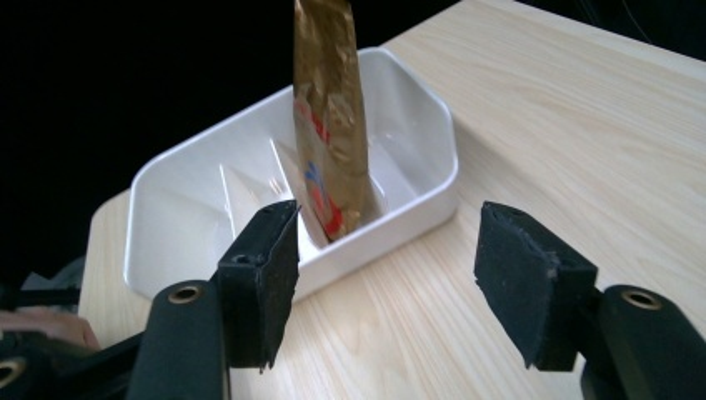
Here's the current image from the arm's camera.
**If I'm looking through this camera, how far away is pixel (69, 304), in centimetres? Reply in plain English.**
In this image, the depth of pixel (69, 304) is roughly 120.4 cm.

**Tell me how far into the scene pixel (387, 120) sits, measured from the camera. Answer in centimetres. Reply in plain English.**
As far as I can tell, pixel (387, 120) is 35.3 cm from the camera.

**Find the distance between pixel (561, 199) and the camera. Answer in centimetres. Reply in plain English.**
Looking through the camera, pixel (561, 199) is about 26.8 cm away.

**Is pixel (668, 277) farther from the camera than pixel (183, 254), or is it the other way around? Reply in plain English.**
When pixel (668, 277) and pixel (183, 254) are compared by camera distance, the farther is pixel (183, 254).

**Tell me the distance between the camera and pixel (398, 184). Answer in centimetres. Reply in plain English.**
Relative to the camera, pixel (398, 184) sits at a depth of 32.7 cm.

